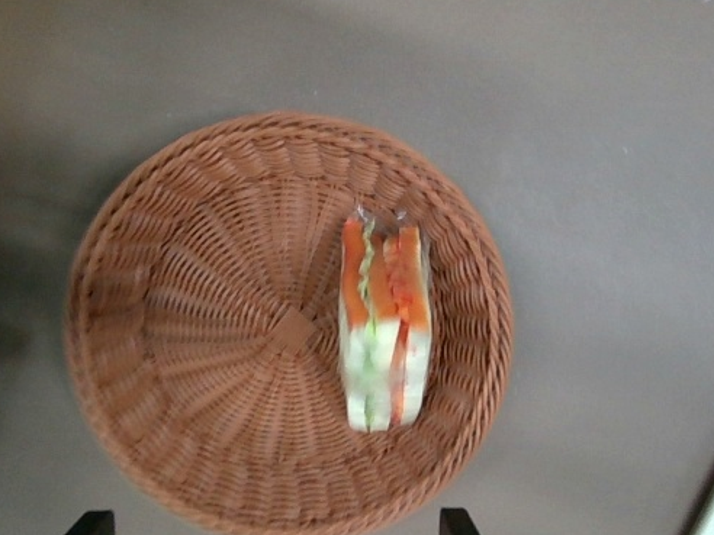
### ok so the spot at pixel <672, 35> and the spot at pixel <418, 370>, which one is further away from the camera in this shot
the spot at pixel <672, 35>

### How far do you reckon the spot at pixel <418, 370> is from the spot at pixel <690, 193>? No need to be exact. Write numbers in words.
twenty-five centimetres

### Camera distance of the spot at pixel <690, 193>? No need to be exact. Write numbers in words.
forty-one centimetres

